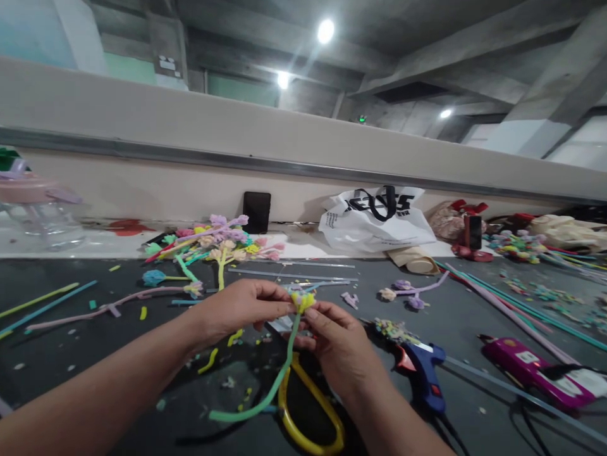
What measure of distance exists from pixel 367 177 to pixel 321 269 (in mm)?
377

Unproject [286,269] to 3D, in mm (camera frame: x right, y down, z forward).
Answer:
(-43, 131, 468)

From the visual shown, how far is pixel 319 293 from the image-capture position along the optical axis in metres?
0.414

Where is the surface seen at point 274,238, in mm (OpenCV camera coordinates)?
(-90, 43, 589)

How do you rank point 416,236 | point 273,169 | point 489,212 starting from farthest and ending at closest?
1. point 489,212
2. point 416,236
3. point 273,169

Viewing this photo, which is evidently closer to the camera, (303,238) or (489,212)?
(303,238)

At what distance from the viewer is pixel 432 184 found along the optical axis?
69.2 cm

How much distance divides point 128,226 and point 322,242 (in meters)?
0.559

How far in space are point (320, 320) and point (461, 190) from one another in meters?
0.826

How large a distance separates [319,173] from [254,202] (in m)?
0.215

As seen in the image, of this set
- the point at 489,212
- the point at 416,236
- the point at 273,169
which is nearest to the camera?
the point at 273,169

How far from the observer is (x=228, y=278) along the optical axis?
408mm

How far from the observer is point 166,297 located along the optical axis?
324 millimetres

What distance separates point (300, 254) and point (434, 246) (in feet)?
1.714

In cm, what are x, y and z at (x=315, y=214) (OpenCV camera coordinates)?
(3.9, -6.1, 69.4)

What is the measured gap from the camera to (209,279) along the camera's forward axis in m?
0.392

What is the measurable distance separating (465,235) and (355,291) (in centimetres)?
60.4

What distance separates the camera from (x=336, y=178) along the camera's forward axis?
1.875ft

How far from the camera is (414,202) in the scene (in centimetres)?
61.3

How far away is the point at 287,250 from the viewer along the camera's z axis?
538 millimetres

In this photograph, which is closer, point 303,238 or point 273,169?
point 273,169

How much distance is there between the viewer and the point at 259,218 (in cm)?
59.1
